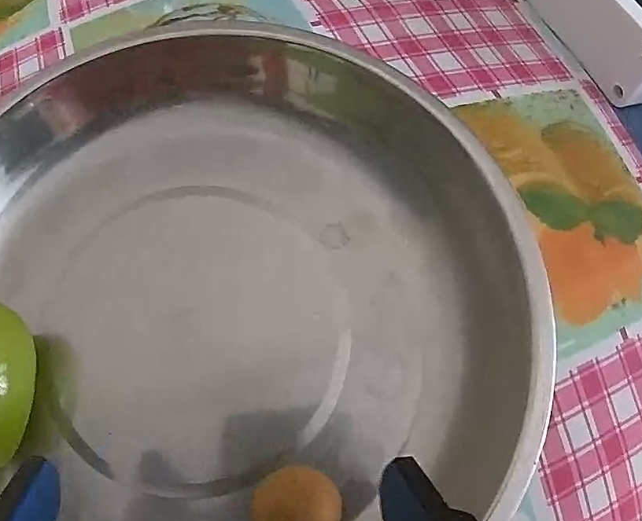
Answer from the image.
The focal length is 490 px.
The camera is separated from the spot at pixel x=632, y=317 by 0.171 meters.
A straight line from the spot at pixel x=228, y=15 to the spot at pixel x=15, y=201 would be 0.136 meters long.
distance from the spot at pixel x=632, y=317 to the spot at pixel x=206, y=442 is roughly 0.175 meters
